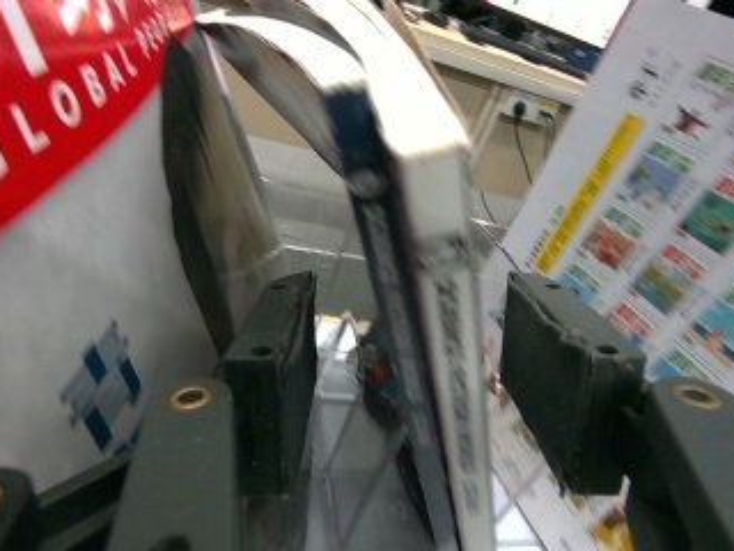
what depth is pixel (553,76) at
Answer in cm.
151.8 cm
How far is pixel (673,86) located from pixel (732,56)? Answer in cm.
2.3 cm
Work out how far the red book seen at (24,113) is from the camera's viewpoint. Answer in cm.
6.7 cm
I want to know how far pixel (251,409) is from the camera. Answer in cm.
7.2 cm
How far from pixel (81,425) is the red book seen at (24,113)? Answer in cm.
4.3 cm
